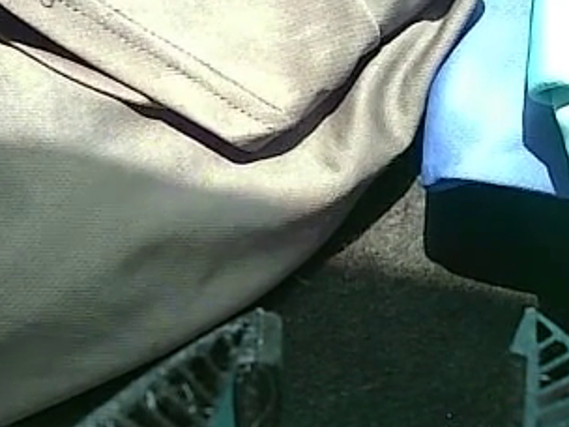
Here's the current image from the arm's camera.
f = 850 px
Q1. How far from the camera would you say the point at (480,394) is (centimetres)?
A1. 28.9 cm

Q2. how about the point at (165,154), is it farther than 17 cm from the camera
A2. Yep

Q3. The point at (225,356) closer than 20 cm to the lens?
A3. Yep

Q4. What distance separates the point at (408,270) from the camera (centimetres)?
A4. 29.3 cm

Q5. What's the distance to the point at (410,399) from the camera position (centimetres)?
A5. 28.8 cm

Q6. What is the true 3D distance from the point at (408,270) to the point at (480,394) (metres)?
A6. 0.048 m

